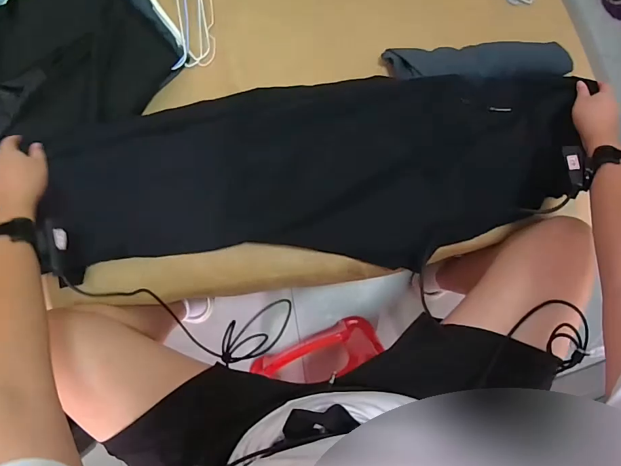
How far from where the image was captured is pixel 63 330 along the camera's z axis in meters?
0.501

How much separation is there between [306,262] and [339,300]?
41.5 centimetres

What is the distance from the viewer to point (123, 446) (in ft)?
1.571

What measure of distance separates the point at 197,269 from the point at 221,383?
189 mm

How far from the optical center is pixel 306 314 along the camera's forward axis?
41.07 inches

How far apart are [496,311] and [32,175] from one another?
64.8 centimetres

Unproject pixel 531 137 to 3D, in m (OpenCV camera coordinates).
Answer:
(0.349, -0.158, 0.582)

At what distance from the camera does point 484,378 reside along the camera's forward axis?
1.608ft

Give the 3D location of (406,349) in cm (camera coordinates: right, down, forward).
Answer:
(14.4, 17.0, 59.0)

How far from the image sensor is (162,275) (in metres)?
0.636

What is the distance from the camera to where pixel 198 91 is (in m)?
0.638

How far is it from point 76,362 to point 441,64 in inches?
27.99

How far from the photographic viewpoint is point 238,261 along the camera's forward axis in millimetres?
639

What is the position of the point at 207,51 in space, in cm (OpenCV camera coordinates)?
(-17.1, -31.6, 65.5)

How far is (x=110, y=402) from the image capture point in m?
0.469

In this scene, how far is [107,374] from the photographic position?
0.481 m

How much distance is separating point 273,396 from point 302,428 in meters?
0.111
